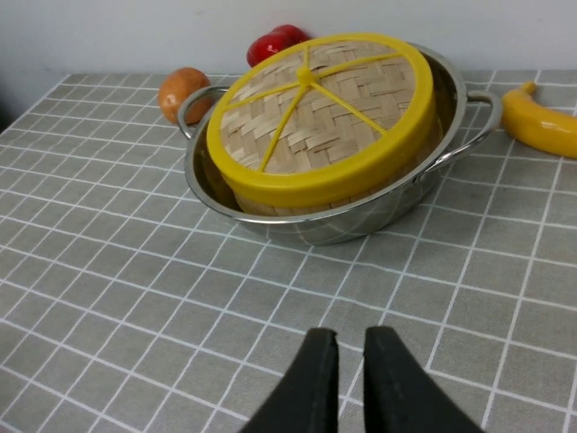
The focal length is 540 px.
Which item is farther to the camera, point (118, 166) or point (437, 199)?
point (118, 166)

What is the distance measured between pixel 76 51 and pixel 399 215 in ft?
2.278

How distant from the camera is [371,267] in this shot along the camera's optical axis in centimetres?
46.9

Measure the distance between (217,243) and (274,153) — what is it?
5.54 inches

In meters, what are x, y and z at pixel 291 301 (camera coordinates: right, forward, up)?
(0.003, 0.479, -0.075)

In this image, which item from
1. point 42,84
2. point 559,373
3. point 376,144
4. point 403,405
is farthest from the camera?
point 42,84

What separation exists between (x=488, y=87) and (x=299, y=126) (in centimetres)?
24.5

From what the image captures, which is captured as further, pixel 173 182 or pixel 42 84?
pixel 42 84

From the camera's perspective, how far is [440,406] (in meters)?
0.081

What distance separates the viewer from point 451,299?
419mm

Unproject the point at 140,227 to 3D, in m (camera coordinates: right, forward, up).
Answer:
(-0.165, 0.627, -0.013)

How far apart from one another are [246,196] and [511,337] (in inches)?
9.71

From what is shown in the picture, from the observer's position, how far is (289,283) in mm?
493

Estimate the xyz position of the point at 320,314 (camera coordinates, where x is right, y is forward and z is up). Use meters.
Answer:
(0.027, 0.458, -0.083)

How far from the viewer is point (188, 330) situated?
0.499 m

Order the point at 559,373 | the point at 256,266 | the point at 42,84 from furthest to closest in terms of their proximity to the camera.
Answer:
the point at 42,84 > the point at 256,266 > the point at 559,373

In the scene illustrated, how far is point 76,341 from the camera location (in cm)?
53.1

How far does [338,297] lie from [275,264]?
80 millimetres

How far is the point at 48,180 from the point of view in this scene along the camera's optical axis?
769mm

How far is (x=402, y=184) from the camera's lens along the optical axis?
1.381ft

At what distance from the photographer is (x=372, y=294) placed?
450 mm

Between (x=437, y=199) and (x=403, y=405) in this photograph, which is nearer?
(x=403, y=405)

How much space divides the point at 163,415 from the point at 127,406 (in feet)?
0.123
